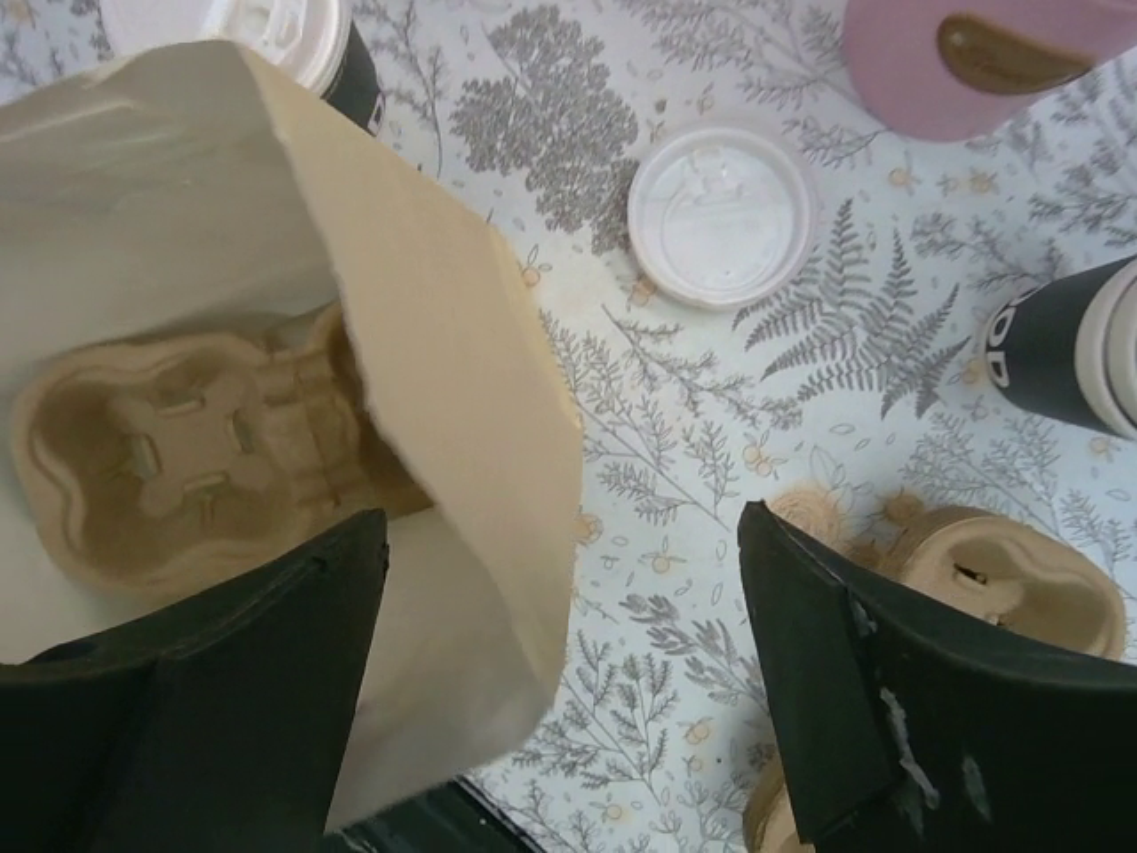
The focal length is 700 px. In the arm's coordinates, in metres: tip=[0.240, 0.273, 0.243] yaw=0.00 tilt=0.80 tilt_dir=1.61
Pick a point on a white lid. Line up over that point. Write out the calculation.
White lid: pixel (723, 196)
Spot straight below the gripper: (585, 442)
Gap right in the picture ≈ 0.069 m
Gap up in the picture ≈ 0.125 m
Picture right, in the arm's axes = (cos(yaw), sin(yaw)) = (cos(0.00), sin(0.00)) = (1.000, 0.000)
Picture up, in the arm's axes = (-sin(yaw), cos(yaw)) = (0.000, 1.000)
Move = gap right · picture right + gap up · picture up = 0.069 · (1.000, 0.000) + 0.125 · (0.000, 1.000) = (0.069, 0.125) m
Goal = tip + move = (0.240, 0.273) + (0.069, 0.125) = (0.309, 0.398) m
Length of the move = √(0.069² + 0.125²) = 0.143 m
Lined up before moving (within 0.02 m)? 0.143 ≥ 0.02, so no
